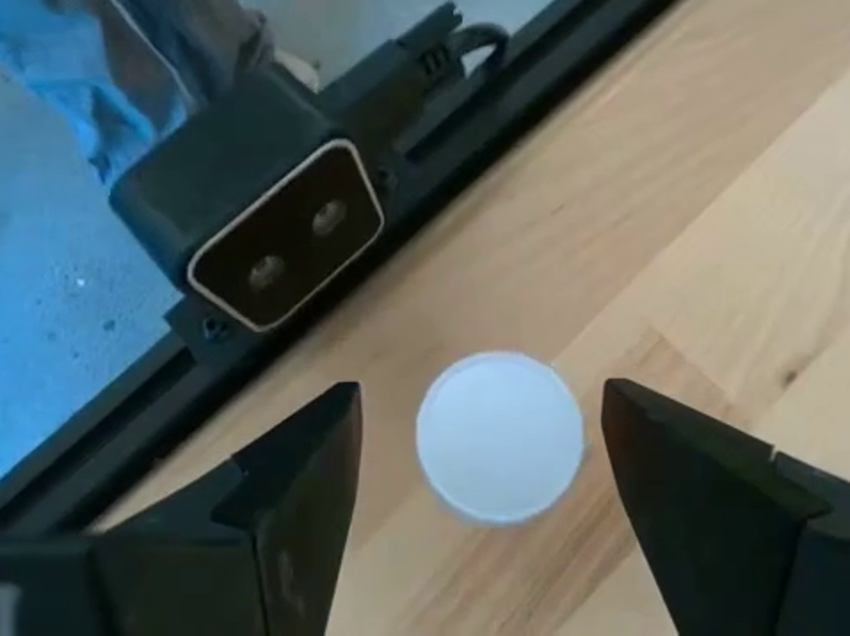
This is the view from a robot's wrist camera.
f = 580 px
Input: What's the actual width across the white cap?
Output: About 26 mm
